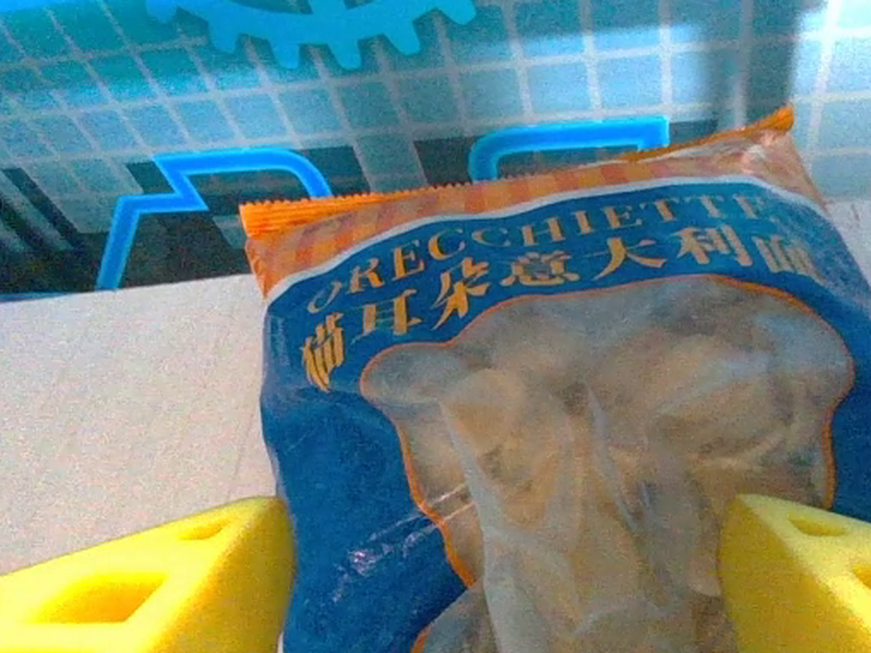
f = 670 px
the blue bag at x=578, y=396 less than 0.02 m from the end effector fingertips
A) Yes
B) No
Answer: B
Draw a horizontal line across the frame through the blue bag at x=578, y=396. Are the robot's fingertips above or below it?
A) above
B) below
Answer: B
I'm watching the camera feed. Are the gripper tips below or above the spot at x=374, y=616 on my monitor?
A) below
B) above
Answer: B
